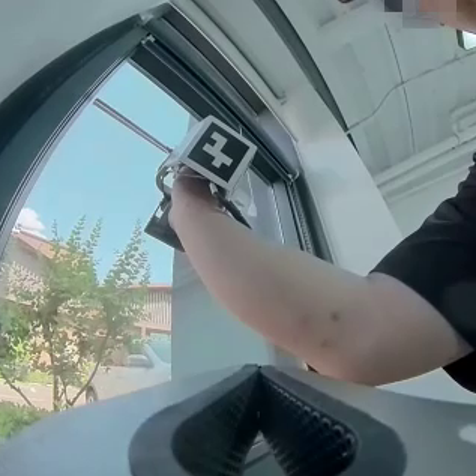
To grasp the black-and-white marker cube at <218, 153>, what opening width is needed? (in cm)
Answer:
About 7.3 cm across.
Give the depth of the black-and-white marker cube at <218, 153> relative to the camera. (in cm)
Answer:
Its depth is about 22.7 cm.
